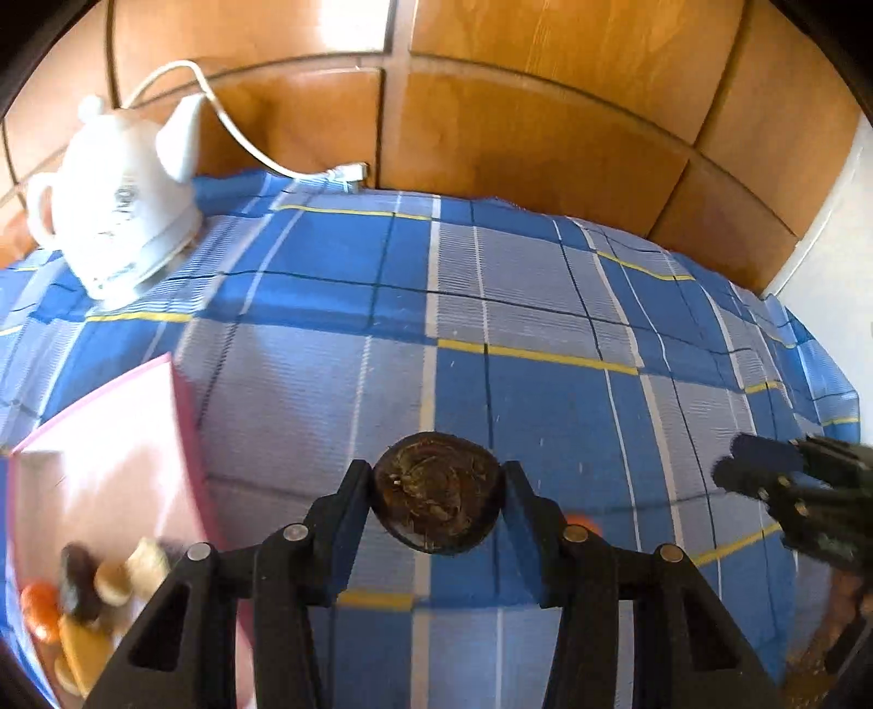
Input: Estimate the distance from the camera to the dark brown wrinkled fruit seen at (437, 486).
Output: Somewhere near 4.0 in.
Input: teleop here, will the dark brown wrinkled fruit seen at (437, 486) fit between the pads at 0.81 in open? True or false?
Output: False
